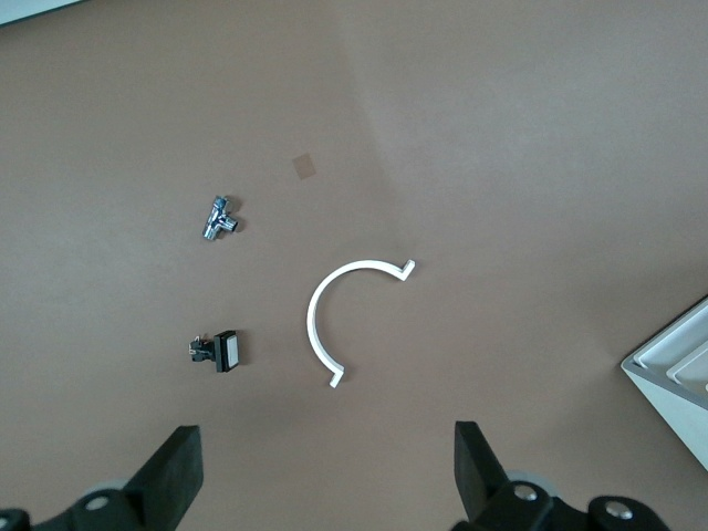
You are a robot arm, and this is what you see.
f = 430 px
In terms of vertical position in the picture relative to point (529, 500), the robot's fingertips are further up.
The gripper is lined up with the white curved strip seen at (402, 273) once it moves 6.8 cm to the right and 2.3 cm up.
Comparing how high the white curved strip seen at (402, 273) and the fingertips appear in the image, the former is higher.
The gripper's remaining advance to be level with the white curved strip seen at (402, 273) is 39.9 cm.
